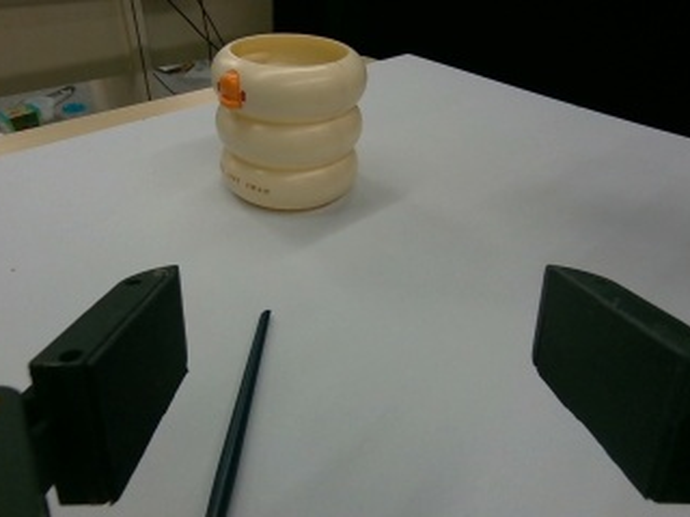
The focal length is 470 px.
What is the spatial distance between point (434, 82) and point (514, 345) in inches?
16.87

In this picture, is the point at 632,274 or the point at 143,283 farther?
the point at 632,274

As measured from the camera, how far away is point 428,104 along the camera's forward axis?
1.712 feet

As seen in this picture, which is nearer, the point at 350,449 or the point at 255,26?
the point at 350,449

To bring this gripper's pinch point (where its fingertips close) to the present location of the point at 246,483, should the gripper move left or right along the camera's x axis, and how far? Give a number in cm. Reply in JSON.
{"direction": "left", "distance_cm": 4.1}

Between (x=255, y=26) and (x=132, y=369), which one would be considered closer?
(x=132, y=369)

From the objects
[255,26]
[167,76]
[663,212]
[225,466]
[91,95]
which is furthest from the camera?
[167,76]

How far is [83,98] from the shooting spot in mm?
2128

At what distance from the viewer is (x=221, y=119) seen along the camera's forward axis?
1.009ft

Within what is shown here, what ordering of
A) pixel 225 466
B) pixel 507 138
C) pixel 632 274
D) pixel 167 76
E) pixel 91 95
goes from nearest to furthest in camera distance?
pixel 225 466 → pixel 632 274 → pixel 507 138 → pixel 91 95 → pixel 167 76

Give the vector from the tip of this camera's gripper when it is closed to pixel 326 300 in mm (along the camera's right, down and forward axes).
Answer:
(-15, 16, 146)

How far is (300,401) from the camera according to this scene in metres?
0.21

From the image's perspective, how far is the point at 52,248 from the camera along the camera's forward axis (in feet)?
0.90

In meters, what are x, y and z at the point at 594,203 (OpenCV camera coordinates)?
(0.193, -0.043, 0.371)

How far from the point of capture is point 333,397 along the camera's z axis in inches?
8.25

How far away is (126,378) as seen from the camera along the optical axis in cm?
7.2

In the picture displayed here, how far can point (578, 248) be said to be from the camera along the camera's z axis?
32.1 centimetres

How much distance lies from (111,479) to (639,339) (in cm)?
8.4

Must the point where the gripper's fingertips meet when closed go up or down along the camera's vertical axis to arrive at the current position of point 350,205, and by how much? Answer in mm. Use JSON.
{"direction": "up", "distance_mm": 46}

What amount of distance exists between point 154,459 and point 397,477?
0.313 ft

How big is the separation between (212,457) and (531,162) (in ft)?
1.19

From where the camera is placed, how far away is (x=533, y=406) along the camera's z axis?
0.22 meters

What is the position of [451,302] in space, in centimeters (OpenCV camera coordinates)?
(6.0, 2.5, 26.7)

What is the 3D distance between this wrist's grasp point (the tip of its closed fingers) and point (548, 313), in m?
0.04

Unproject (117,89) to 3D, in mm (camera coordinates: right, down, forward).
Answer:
(-902, -671, 1808)

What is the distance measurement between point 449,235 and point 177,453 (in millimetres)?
216

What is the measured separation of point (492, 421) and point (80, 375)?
185 mm
